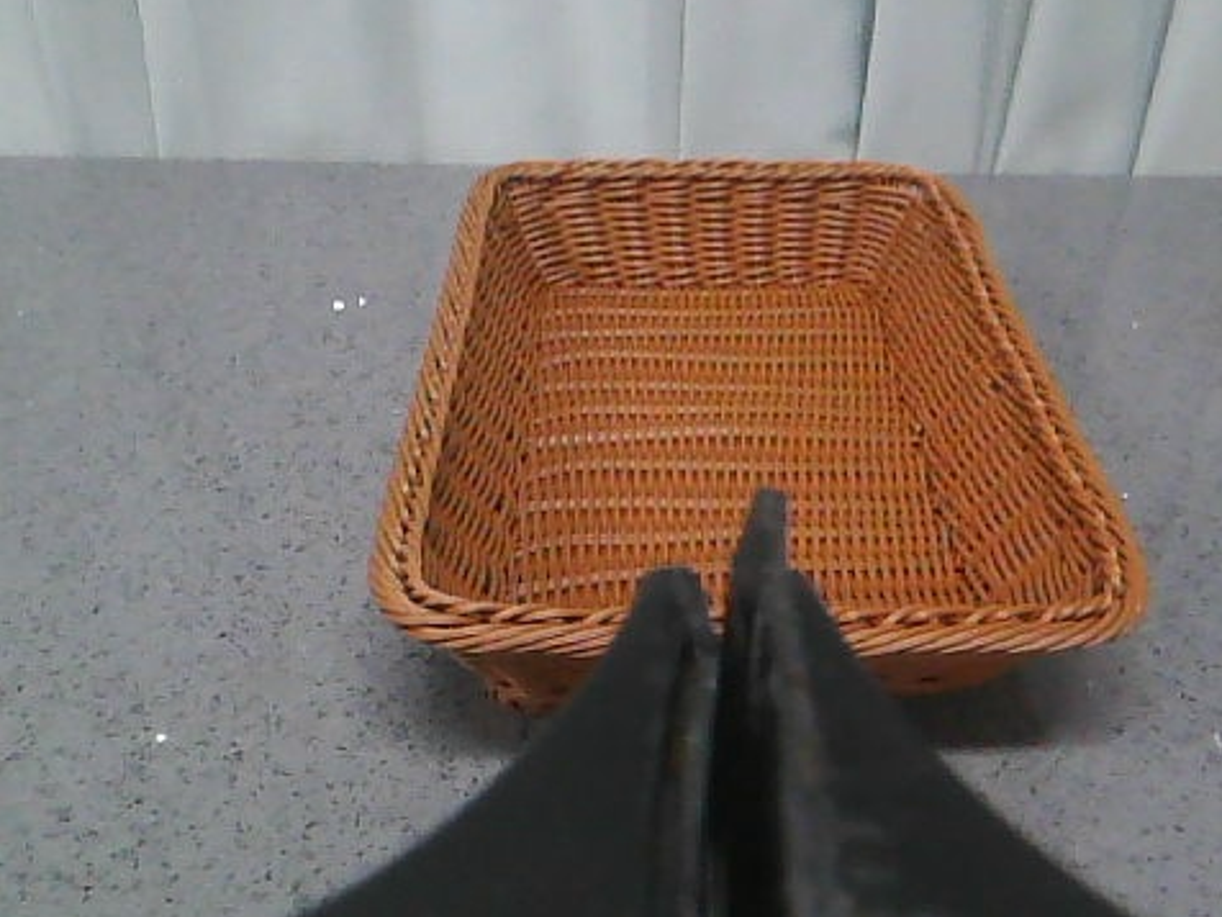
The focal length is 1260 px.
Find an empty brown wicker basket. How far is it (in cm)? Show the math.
Position in the image: (440, 355)
Endpoints: (400, 444), (1069, 411)
Size in pixels = sqrt((1069 - 400)**2 + (444 - 411)**2) = 670 px
Physical size ~ 24.6 cm
Depth = focal length * physical size / size in pixels = 1260 * 24.6 / 670 = 46.3 cm
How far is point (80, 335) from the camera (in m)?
0.61
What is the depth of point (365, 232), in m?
0.71
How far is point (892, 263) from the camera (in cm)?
64.3
